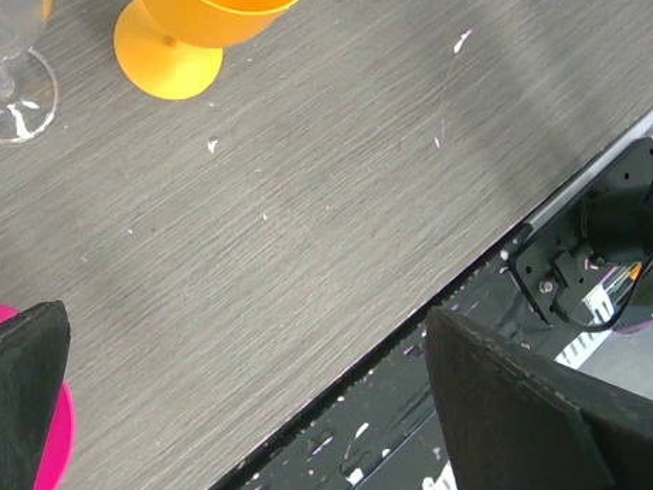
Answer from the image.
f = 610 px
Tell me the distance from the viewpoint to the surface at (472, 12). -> 520 millimetres
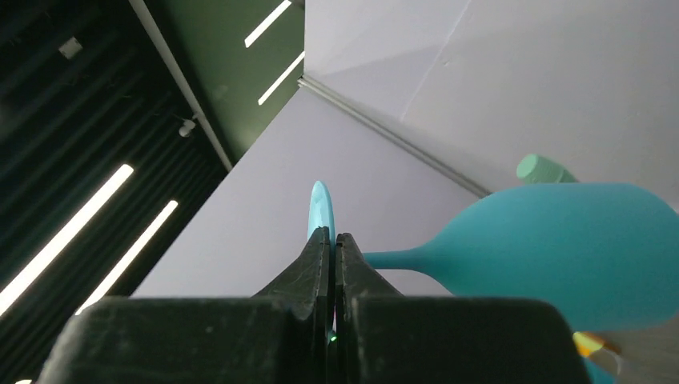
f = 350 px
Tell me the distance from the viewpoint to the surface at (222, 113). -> 2504 millimetres
